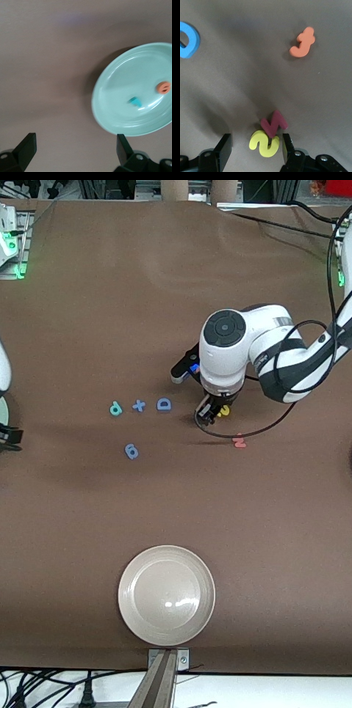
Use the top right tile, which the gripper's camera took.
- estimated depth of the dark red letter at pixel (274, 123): 15 cm
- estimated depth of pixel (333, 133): 16 cm
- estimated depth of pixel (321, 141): 16 cm
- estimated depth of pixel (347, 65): 15 cm
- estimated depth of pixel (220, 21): 14 cm
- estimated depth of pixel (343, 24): 14 cm
